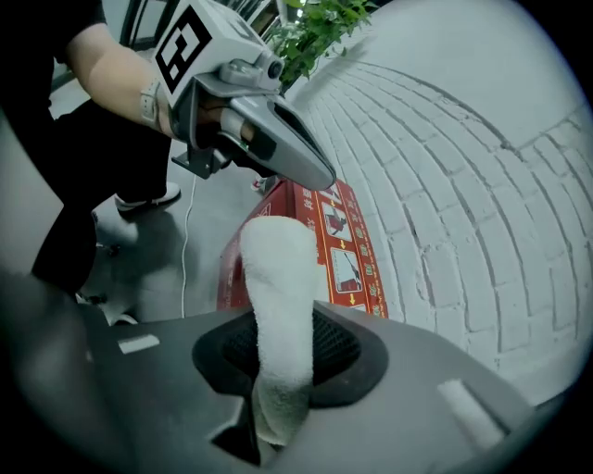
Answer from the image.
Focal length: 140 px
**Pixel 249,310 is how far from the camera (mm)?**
That's 85 millimeters.

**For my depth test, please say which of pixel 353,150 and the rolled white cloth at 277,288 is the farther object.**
I think pixel 353,150.

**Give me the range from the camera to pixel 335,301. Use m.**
It's 0.154 meters away.

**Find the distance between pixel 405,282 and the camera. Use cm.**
I'd say 24.2 centimeters.

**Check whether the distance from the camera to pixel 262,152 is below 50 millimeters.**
No

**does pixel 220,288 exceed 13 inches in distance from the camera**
Yes

